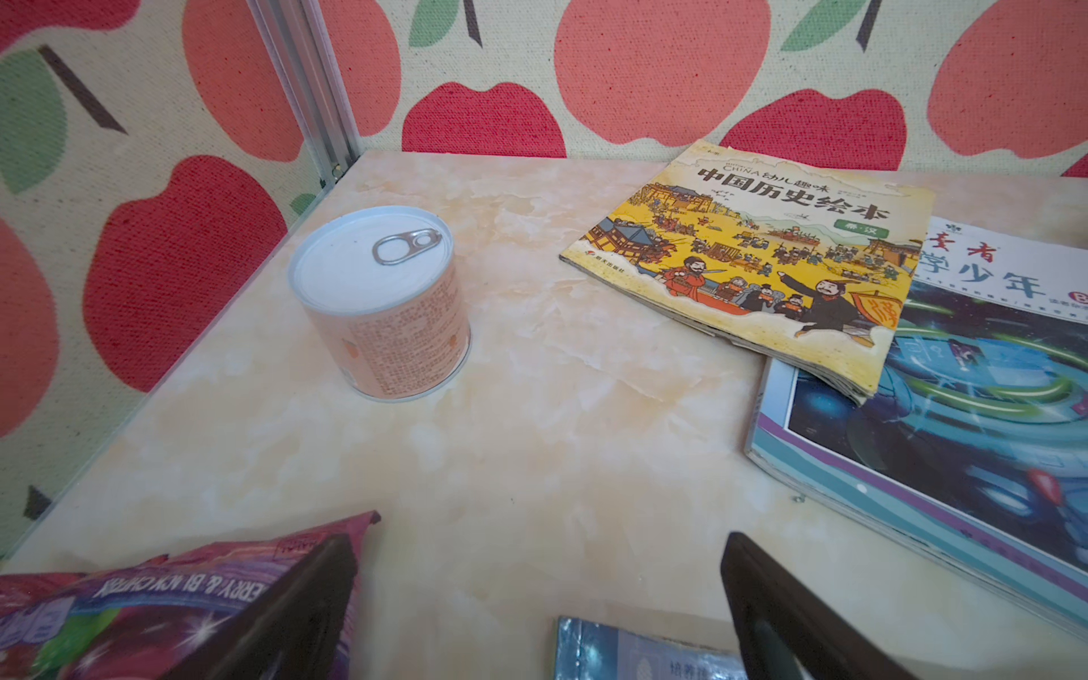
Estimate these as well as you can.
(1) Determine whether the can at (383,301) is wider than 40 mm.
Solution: Yes.
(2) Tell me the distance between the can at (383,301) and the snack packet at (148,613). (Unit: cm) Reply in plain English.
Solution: Measured in 3D, the distance from the can at (383,301) to the snack packet at (148,613) is 11.6 cm.
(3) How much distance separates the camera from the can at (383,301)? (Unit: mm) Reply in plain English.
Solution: The can at (383,301) has a depth from the camera of 158 mm.
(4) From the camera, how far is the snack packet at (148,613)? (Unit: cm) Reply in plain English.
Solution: The camera sees the snack packet at (148,613) at a depth of 11.6 cm.
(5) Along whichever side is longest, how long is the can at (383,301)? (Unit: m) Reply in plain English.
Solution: At its longest, the can at (383,301) measures roughly 0.094 m.
